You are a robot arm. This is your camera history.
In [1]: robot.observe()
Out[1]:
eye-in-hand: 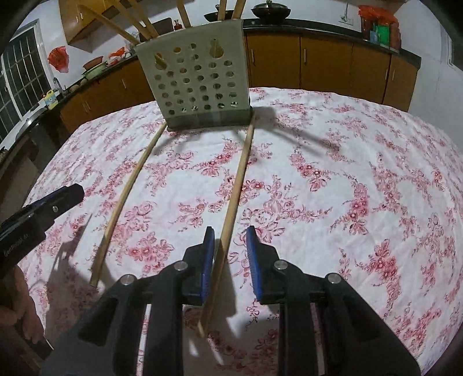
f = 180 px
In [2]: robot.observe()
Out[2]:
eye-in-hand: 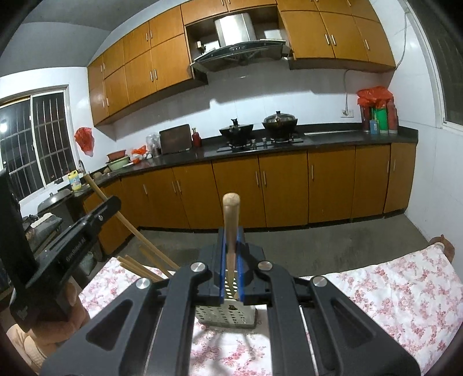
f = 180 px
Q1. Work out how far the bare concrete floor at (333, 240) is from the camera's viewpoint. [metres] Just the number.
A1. 1.264

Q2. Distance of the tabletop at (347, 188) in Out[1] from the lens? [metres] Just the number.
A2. 0.147

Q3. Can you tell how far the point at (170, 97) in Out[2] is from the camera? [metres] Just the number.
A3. 1.855

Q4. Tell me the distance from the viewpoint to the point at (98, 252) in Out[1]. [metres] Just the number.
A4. 0.138

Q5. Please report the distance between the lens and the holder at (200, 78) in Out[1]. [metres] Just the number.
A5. 0.187

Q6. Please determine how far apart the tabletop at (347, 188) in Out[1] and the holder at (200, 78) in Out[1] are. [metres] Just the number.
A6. 0.207

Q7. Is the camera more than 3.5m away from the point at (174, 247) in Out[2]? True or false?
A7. False

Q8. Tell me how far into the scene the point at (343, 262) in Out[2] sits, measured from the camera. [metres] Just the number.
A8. 1.024

